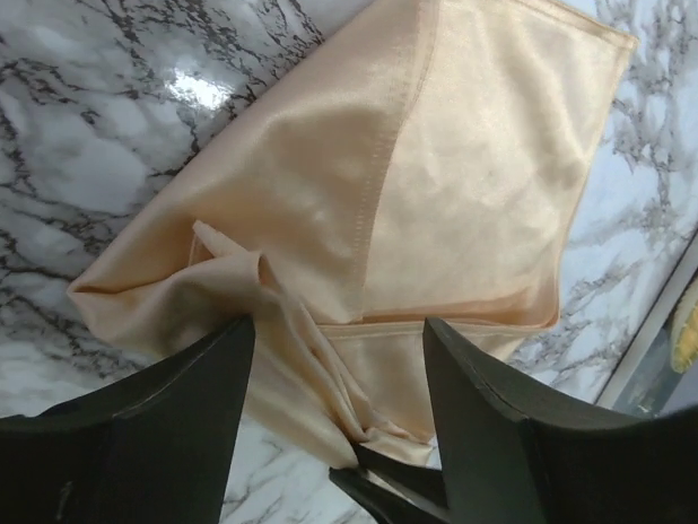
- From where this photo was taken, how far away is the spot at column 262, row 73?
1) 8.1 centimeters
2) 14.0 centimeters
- 2
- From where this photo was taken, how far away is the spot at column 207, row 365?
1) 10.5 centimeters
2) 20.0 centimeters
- 1
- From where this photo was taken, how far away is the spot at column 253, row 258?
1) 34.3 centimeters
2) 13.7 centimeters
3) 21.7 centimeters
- 2
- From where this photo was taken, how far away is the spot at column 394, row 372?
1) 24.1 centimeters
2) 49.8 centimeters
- 1
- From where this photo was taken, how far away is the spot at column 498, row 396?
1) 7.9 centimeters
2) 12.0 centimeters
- 1
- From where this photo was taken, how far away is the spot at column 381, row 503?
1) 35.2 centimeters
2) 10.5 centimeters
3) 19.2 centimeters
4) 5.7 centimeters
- 3
